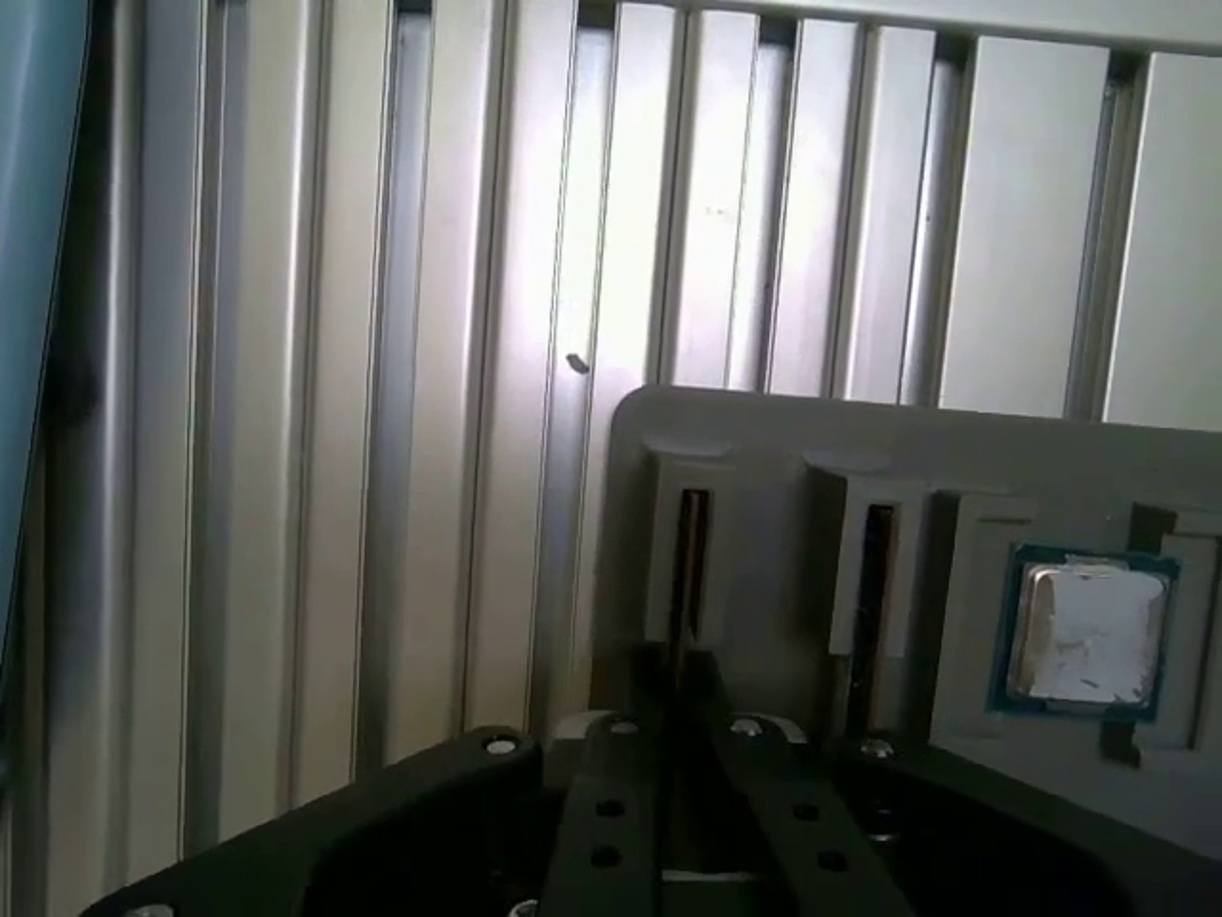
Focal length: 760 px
Q: Tell me how wide the square silver processor is. [mm] Roughly is fine. Use a full sentence.
A: The real width of the square silver processor is roughly 32 millimeters.
